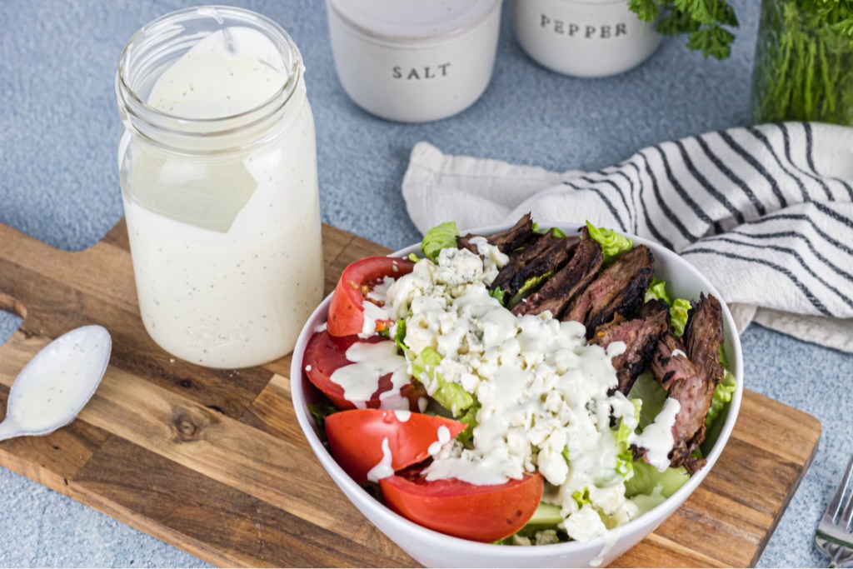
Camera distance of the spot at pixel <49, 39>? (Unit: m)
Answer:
1.045 m
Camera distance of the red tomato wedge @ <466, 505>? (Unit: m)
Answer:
0.652 m
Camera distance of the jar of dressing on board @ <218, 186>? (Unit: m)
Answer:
0.718 m
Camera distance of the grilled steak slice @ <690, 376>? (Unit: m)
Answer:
0.694 m
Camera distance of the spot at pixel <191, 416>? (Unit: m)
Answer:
0.774 m
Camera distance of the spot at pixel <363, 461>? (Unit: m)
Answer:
0.687 m
